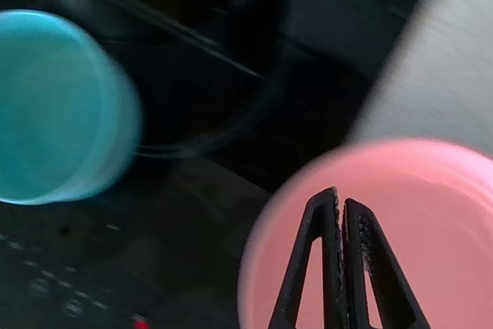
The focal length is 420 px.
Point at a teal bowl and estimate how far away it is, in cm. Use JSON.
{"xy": [34, 110], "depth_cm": 29.0}
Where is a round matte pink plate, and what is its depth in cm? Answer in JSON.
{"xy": [475, 236], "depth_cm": 27.4}
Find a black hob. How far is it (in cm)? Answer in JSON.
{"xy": [97, 275], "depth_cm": 30.7}
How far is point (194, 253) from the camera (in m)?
0.300
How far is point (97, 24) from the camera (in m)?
0.293
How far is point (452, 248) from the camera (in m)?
0.276
